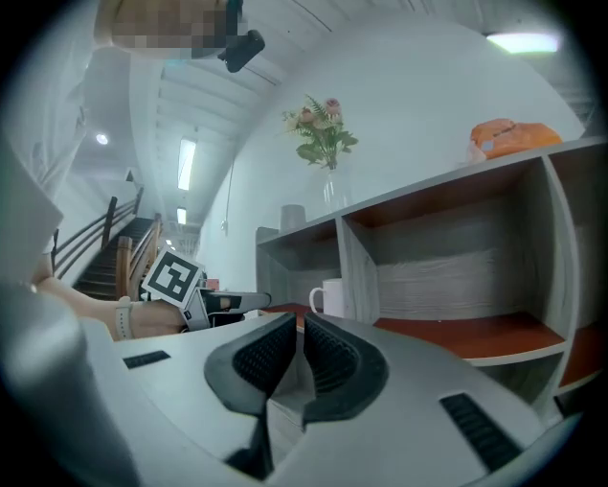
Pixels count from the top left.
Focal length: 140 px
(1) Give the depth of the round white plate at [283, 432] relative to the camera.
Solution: This photo doesn't show any round white plate.
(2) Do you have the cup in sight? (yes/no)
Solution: Yes.
